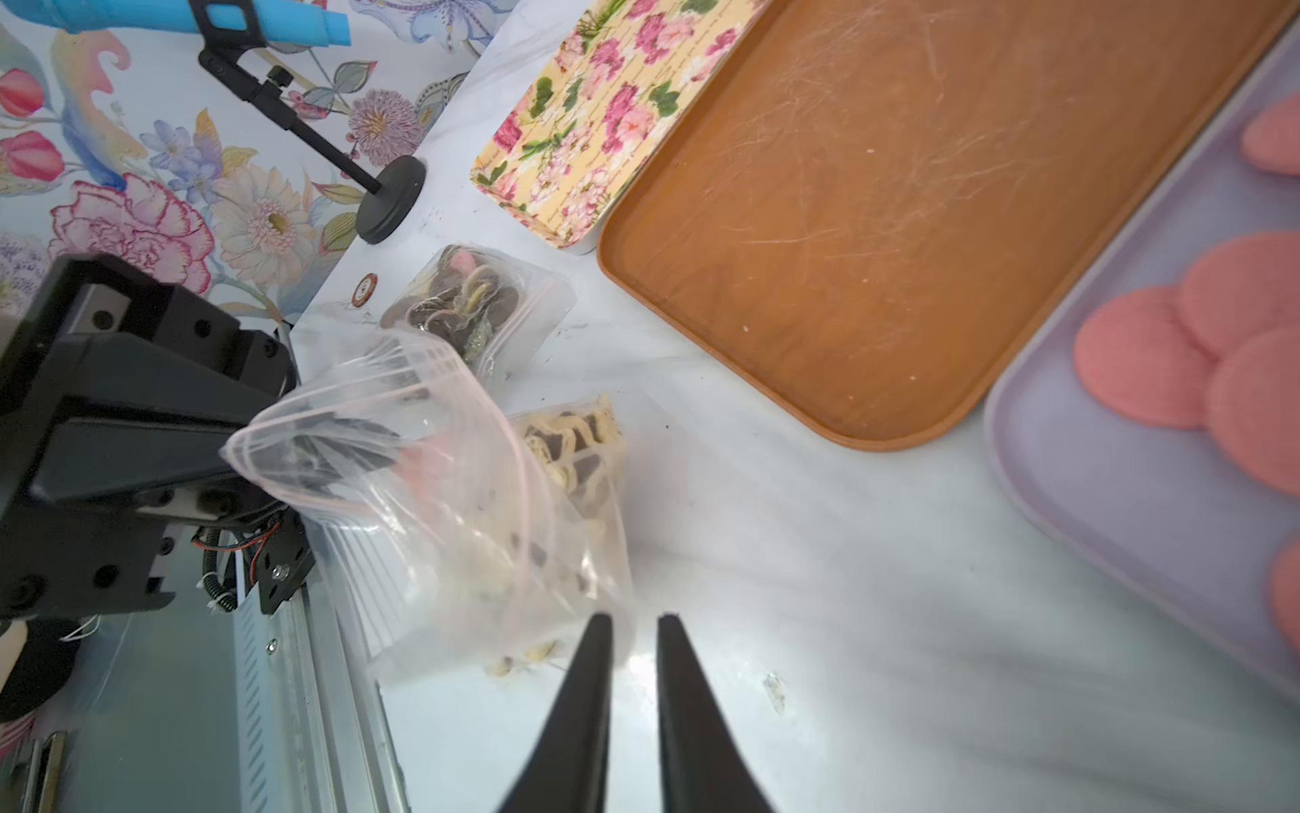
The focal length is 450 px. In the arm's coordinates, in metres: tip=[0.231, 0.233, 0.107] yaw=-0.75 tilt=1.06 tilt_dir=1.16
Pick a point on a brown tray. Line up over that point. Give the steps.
Brown tray: pixel (909, 159)
Spot straight below the gripper: (770, 654)
Offset right in the picture: about 0.091 m
Offset up in the picture: about 0.185 m
Picture right, in the arm's axes = (cos(yaw), sin(yaw)) = (cos(-0.75), sin(-0.75)) = (0.732, -0.682)
Picture up, in the arm's axes = (-sin(yaw), cos(yaw)) = (0.682, 0.732)
Move = offset right * picture right + offset up * picture up = 0.091 * (0.732, -0.682) + 0.185 * (0.682, 0.732) = (0.193, 0.073) m
New position = tip + move = (0.231, 0.233) + (0.193, 0.073) = (0.424, 0.306) m
Length of the move = sqrt(0.193^2 + 0.073^2) = 0.206 m
Already lined up (within 0.02 m)? 0.206 >= 0.02, so no
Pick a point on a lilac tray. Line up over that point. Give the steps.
Lilac tray: pixel (1139, 495)
Spot straight below the gripper: (770, 654)
Offset right in the picture: about 0.112 m
Offset up in the picture: about 0.038 m
Picture right, in the arm's axes = (cos(yaw), sin(yaw)) = (cos(-0.75), sin(-0.75)) = (0.732, -0.682)
Picture up, in the arm's axes = (-sin(yaw), cos(yaw)) = (0.682, 0.732)
Move = offset right * picture right + offset up * picture up = 0.112 * (0.732, -0.682) + 0.038 * (0.682, 0.732) = (0.108, -0.049) m
New position = tip + move = (0.231, 0.233) + (0.108, -0.049) = (0.339, 0.184) m
Length of the move = sqrt(0.108^2 + (-0.049)^2) = 0.119 m
Already lined up (within 0.02 m)? 0.119 >= 0.02, so no
